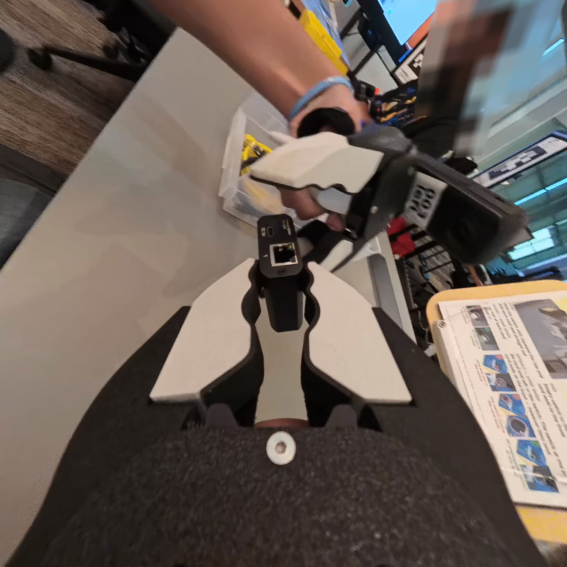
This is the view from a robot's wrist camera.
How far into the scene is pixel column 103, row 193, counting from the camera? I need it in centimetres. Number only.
25.8

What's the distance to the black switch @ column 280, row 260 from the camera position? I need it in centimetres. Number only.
12.3

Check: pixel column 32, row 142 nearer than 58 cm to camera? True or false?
False.

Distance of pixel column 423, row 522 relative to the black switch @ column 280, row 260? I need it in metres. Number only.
0.101

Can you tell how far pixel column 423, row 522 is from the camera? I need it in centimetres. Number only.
4.0

